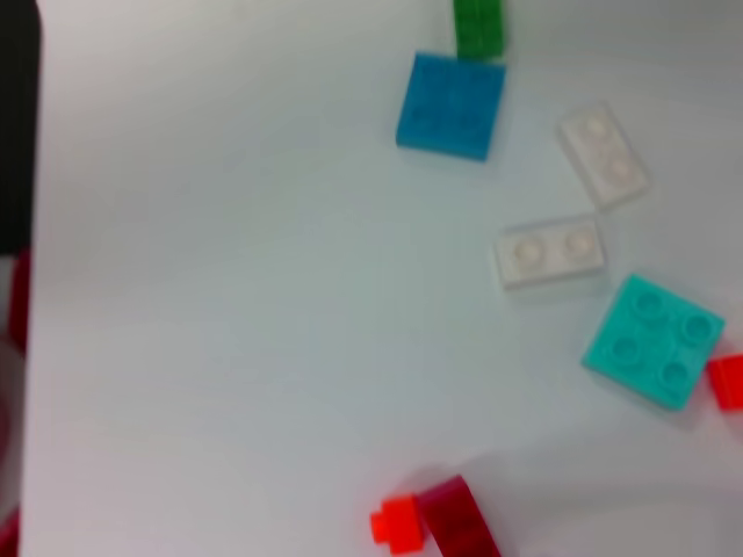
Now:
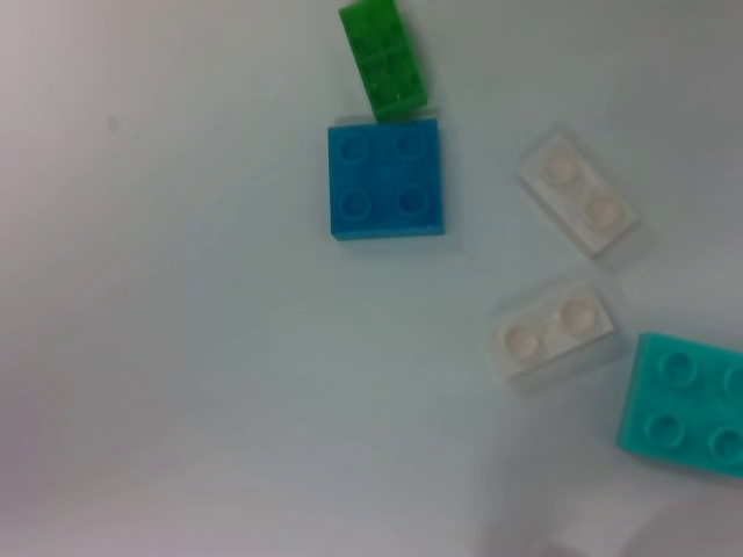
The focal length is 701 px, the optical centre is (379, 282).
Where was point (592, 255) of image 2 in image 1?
[601, 207]
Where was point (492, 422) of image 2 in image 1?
[485, 318]
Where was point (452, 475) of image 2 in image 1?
[441, 351]
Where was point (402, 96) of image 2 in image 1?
[482, 43]
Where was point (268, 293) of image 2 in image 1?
[331, 172]
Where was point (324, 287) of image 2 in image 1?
[377, 179]
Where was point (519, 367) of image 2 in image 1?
[519, 274]
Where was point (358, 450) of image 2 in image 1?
[369, 313]
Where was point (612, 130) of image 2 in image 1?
[643, 115]
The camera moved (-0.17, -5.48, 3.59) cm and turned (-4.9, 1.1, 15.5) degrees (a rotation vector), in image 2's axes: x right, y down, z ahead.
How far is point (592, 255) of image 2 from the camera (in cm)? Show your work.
Same point in image 1: (601, 207)
Lens distortion: small
Without the rotation = (601, 207) rotated by (4.9, -1.1, -15.5) degrees = (553, 91)
Parallax in y = 91 − 255 = -164 px
Pixels from centre = 91 − 282 = -191 px
Depth = (focal length × move down − pixels from centre × move ahead) / parallax = (701 × (-5.48) − (-191) × 3.59) / (-164) = (-3841.48 − (-685.69)) / (-164) = -3155.79 / (-164) = 19.2 cm
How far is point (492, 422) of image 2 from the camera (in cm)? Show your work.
Same point in image 1: (485, 318)
Lens distortion: small
Without the rotation = (485, 318) rotated by (4.9, -1.1, -15.5) degrees = (469, 231)
Parallax in y = 231 − 422 = -191 px
Pixels from centre = 231 − 282 = -51 px
Depth = (focal length × move down − pixels from centre × move ahead) / parallax = (701 × (-5.48) − (-51) × 3.59) / (-191) = (-3841.48 − (-183.09)) / (-191) = -3658.39 / (-191) = 19.2 cm
